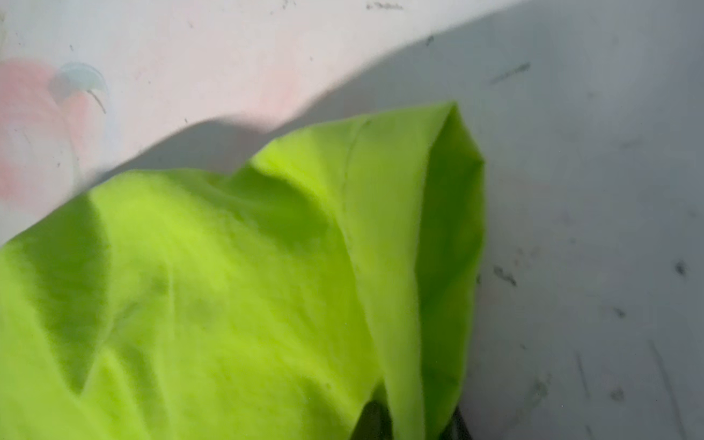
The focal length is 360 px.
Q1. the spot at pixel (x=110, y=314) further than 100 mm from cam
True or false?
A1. True.

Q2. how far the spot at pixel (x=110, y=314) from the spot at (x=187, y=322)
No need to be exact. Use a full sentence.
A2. The spot at (x=187, y=322) lies at a distance from the spot at pixel (x=110, y=314) of about 45 mm.

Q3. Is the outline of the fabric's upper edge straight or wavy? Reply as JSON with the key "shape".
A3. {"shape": "wavy"}

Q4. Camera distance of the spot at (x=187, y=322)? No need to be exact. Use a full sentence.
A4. Looking through the camera, the spot at (x=187, y=322) is about 128 mm away.

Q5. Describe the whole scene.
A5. A piece of bright lime-green fabric lies creased and folded on a pale, scuffed surface, casting a shadow behind it. Dark tips, likely of a gripper, show at the bottom edge by the fabric's fold. Faded pinkish and bluish marks are visible on the surface at the upper left.

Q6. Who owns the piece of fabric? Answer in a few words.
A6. Can't tell from the photo.

